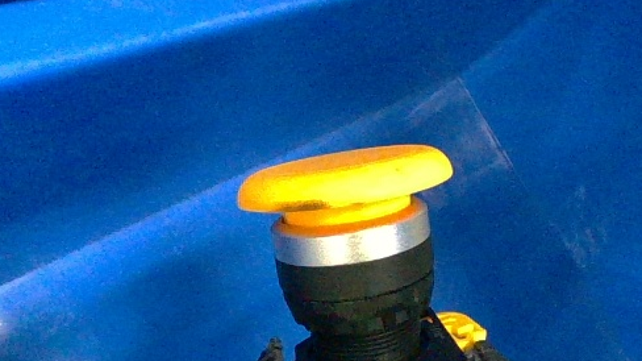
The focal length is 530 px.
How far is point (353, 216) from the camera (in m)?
0.08
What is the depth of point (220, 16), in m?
0.14
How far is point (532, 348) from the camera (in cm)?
41.0
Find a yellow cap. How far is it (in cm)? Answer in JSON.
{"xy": [365, 185], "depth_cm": 8.0}
